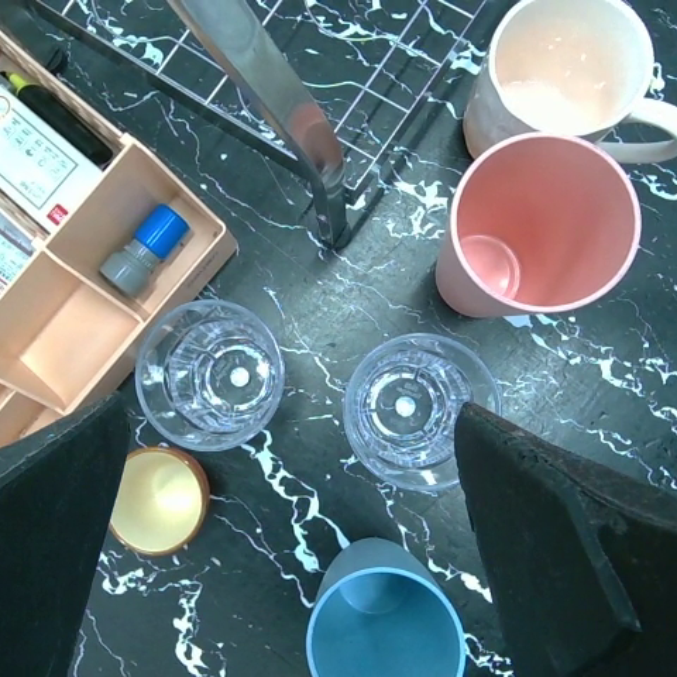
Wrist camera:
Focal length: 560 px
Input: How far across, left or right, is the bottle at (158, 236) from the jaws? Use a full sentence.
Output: The side offset from the fingertips to the bottle at (158, 236) works out to 0.092 metres to the left.
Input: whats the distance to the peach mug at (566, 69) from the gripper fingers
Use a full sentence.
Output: Right now, the peach mug at (566, 69) is 0.324 metres from the gripper tips.
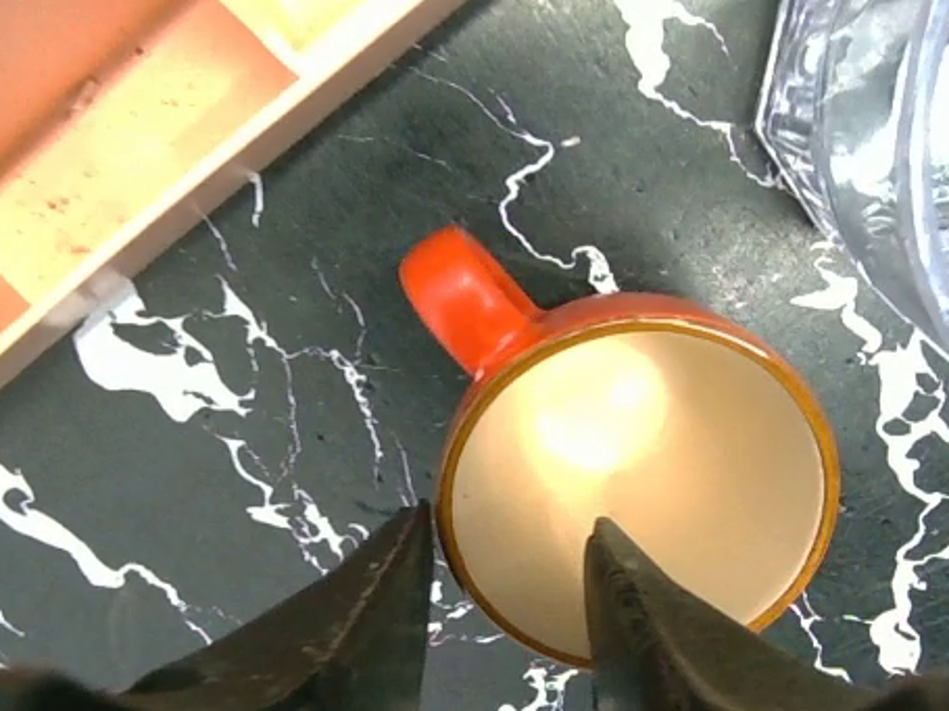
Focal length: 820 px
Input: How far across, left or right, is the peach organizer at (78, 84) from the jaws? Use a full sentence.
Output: The side offset from the fingertips to the peach organizer at (78, 84) works out to 0.076 metres to the left.
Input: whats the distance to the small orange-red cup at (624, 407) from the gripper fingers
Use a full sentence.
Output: Right now, the small orange-red cup at (624, 407) is 0.032 metres from the gripper tips.
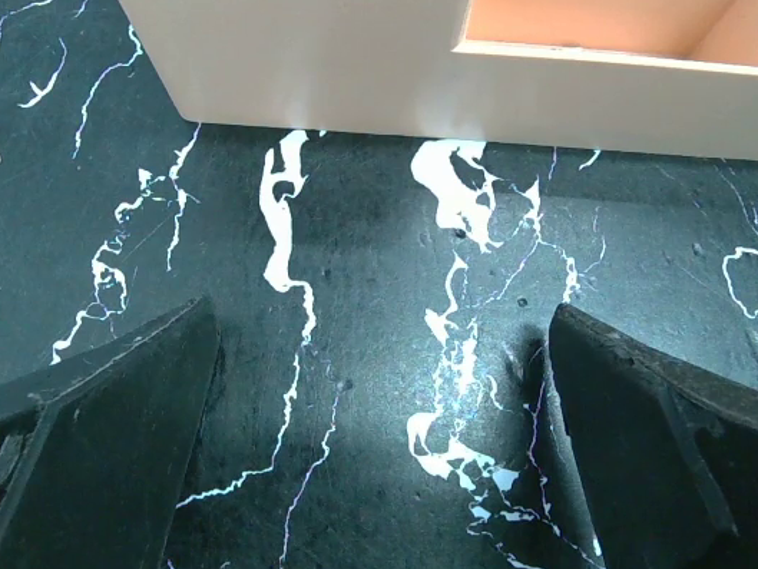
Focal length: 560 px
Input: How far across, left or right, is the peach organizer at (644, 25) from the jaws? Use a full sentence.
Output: The side offset from the fingertips to the peach organizer at (644, 25) works out to 0.078 metres to the right.
